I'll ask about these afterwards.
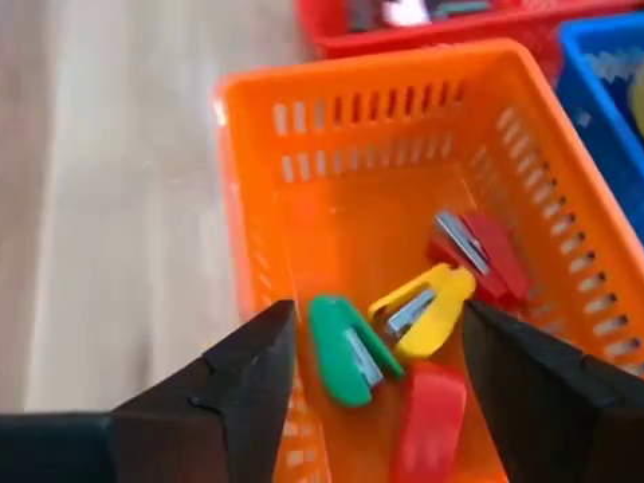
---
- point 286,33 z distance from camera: 0.24m
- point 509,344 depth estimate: 0.08m
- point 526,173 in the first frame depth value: 0.15m
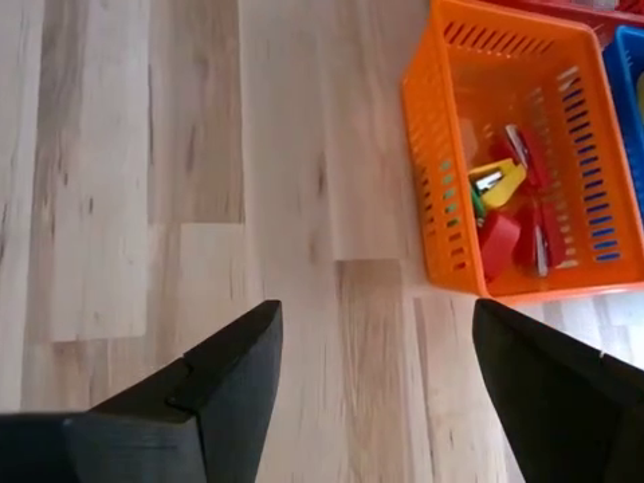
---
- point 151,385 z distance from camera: 0.07m
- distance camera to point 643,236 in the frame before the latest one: 0.13m
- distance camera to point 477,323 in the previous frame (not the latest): 0.09m
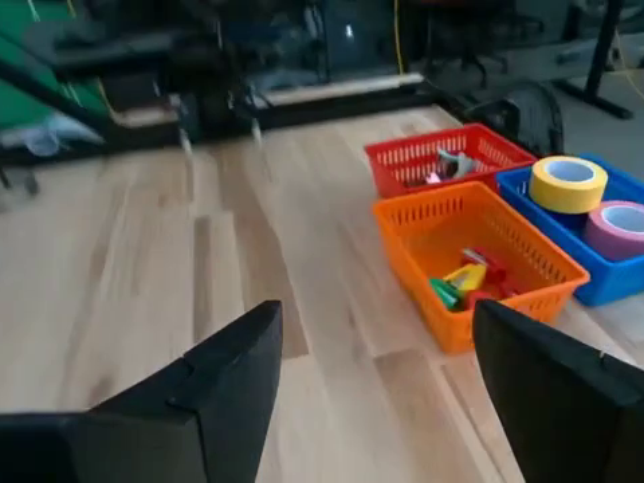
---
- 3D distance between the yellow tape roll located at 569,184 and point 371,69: 3.32m
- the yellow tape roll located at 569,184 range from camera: 0.36m
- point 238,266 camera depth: 0.43m
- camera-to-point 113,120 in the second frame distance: 0.20m
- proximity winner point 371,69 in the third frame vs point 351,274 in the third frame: Point 351,274 in the third frame
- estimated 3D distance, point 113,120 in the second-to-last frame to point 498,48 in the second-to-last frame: 0.21m
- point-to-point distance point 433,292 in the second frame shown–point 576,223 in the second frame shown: 0.10m
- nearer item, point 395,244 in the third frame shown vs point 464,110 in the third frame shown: Point 395,244 in the third frame shown
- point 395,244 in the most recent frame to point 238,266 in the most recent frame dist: 0.16m
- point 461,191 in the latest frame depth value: 0.41m
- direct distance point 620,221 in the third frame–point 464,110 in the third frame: 0.35m
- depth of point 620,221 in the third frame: 0.36m
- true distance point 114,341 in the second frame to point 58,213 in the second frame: 0.06m
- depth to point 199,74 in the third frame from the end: 0.23m
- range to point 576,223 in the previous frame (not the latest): 0.25m
